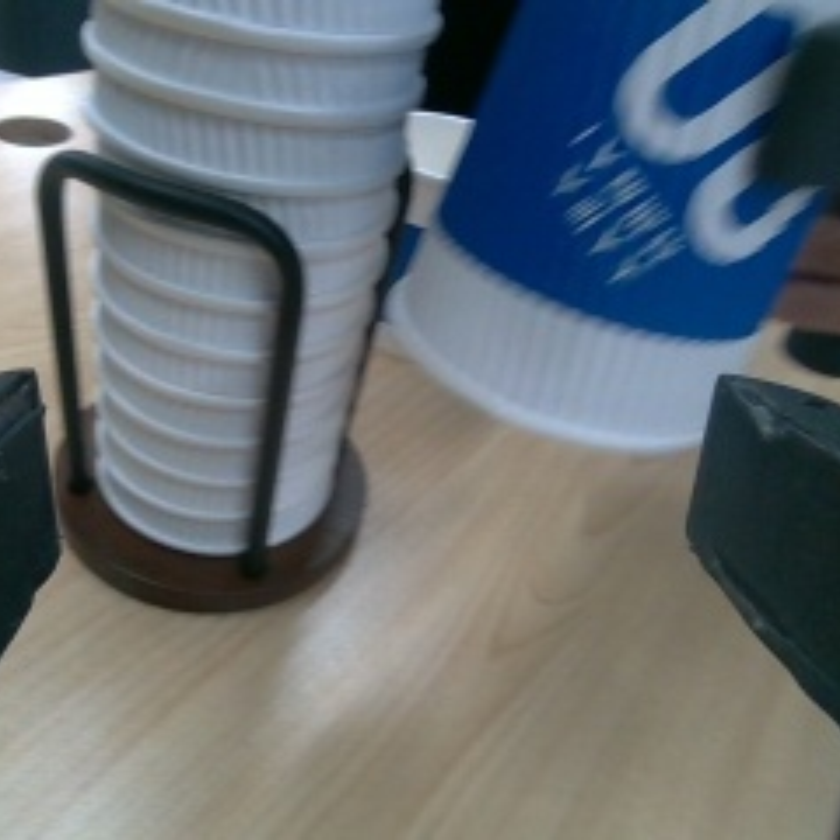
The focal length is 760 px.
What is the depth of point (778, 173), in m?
0.116
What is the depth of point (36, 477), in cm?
9.2
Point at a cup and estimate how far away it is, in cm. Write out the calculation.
Location: (579, 306)
Edge pixels: (481, 110), (792, 248)
Size in pixels = √((792 − 481)² + (248 − 110)²) = 340 px
True size ≈ 5.9 cm
Depth = focal length × true size / size in pixels = 760 × 5.9 / 340 = 13.2 cm
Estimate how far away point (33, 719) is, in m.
0.199
